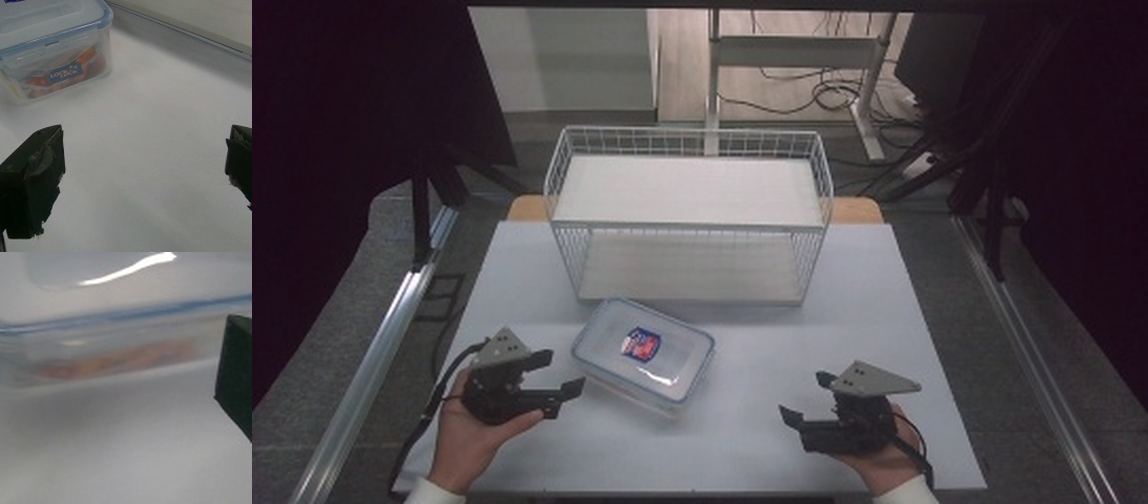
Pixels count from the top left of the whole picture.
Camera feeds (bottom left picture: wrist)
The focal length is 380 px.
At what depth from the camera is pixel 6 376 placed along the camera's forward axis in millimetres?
184

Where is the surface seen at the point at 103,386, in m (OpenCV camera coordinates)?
(-0.013, 0.005, 0.214)

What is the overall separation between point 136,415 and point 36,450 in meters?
0.057

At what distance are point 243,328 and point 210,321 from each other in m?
0.076

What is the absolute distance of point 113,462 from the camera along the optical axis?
0.643 ft

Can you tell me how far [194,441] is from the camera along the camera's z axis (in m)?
0.214

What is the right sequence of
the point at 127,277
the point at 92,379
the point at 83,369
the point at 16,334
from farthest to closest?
1. the point at 92,379
2. the point at 83,369
3. the point at 127,277
4. the point at 16,334

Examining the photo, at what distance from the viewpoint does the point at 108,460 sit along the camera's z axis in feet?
0.641

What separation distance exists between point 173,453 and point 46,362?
0.084 metres

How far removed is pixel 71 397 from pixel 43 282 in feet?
0.240

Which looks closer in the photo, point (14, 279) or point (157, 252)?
point (14, 279)

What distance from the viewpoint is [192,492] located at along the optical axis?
0.657 feet

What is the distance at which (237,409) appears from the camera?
10.5 cm

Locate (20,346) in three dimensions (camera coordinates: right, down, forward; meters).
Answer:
(-0.041, -0.012, 0.144)

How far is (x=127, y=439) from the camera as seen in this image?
20.4cm

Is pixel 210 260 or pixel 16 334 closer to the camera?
pixel 16 334

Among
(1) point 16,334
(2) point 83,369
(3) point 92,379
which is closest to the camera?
(1) point 16,334

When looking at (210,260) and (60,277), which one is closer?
(60,277)

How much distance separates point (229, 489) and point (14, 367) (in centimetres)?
12.4

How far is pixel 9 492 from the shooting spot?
0.175 m

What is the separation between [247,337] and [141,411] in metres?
0.119

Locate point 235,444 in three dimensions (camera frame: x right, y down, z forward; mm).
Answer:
(57, 36, 219)

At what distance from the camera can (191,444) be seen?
8.35 inches
